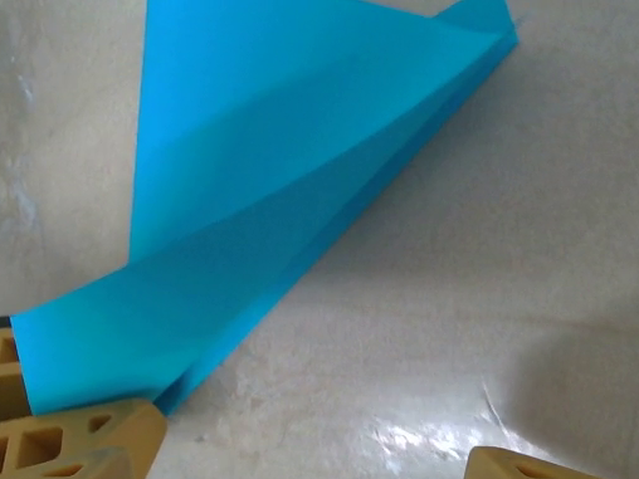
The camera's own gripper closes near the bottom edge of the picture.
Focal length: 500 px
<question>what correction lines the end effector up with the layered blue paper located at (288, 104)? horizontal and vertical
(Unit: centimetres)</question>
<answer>left: 0.3 cm; up: 6.0 cm</answer>
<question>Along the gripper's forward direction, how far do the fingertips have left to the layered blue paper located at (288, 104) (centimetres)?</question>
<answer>4.5 cm</answer>
